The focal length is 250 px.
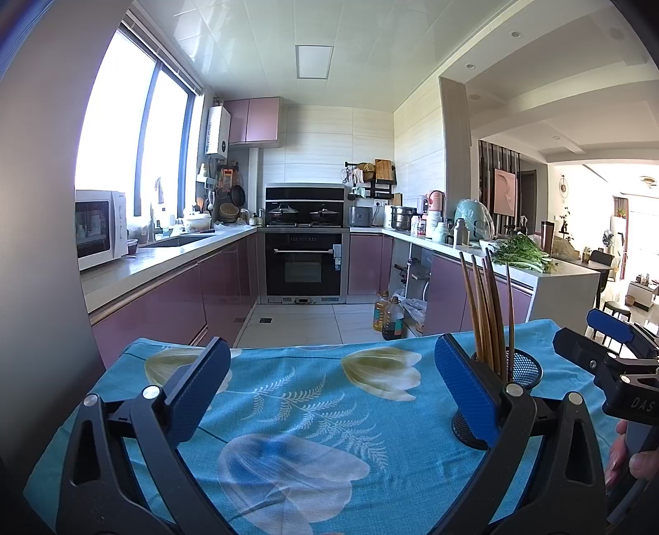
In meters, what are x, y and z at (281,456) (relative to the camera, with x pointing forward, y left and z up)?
(0.205, 0.053, -0.198)

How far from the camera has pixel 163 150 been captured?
161.3 centimetres

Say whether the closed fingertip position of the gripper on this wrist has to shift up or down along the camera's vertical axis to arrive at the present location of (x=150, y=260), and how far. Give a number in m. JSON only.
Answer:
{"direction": "up", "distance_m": 0.052}

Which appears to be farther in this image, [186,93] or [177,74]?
[186,93]

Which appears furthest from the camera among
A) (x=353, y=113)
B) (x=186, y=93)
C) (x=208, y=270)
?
(x=353, y=113)

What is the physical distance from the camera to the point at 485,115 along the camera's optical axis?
7.738ft

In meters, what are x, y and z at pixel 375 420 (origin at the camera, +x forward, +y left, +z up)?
(0.266, -0.053, -0.190)

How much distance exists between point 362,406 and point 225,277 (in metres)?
1.387

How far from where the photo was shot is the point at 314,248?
2.497 meters

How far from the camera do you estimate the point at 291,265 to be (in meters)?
2.514

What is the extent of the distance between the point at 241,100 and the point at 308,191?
138.8 centimetres

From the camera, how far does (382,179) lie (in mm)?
2902

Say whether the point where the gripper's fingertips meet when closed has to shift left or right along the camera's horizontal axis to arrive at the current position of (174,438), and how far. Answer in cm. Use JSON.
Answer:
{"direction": "left", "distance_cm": 5.1}

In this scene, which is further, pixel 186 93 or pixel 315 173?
pixel 315 173

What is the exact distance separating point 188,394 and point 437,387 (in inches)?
13.70

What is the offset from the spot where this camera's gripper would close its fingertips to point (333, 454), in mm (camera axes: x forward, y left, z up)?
(82, -2, -164)

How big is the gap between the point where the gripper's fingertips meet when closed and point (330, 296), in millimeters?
2512

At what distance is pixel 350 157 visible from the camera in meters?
2.873

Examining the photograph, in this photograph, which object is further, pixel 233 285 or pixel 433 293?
pixel 233 285

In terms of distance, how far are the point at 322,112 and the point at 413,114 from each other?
113.2 centimetres

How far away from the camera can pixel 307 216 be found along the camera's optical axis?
2.666 metres

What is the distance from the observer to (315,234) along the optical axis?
2.473 meters

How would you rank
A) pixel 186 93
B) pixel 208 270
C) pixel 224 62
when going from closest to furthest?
pixel 208 270
pixel 224 62
pixel 186 93

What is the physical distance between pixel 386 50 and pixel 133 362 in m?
2.322

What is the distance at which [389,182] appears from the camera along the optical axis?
2929 millimetres

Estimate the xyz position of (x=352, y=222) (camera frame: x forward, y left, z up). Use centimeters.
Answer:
(262.4, -21.5, 44.8)

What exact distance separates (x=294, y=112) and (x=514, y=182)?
3.496 m
